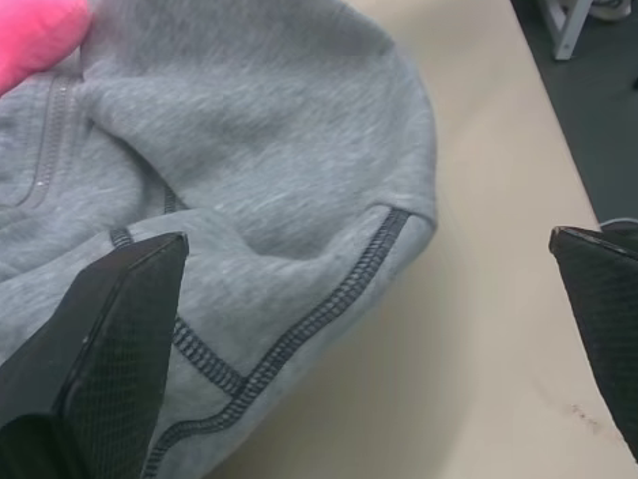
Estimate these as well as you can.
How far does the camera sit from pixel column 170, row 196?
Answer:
In this image, the depth of pixel column 170, row 196 is roughly 7.8 inches.
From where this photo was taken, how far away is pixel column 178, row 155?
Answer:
Seen from the camera, pixel column 178, row 155 lies at a depth of 7.6 inches.
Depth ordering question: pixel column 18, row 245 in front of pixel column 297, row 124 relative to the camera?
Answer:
Yes
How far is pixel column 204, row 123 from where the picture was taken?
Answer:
The camera's distance to pixel column 204, row 123 comes out to 7.7 inches.
